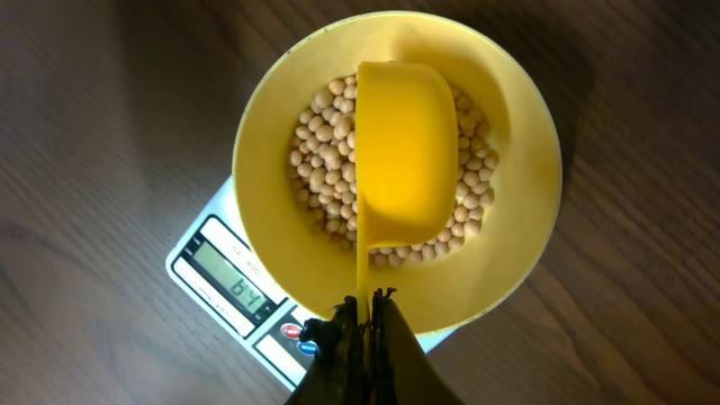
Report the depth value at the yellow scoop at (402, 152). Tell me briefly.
Close to 100mm.
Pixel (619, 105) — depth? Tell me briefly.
Maybe 189mm.
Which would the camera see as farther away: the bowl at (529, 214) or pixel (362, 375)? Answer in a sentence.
The bowl at (529, 214) sits farther back.
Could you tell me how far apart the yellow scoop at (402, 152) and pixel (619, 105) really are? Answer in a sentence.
It's about 158mm.
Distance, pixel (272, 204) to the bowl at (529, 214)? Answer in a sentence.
I get 103mm.
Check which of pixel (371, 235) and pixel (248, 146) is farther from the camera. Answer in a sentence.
Pixel (248, 146) is the more distant one.
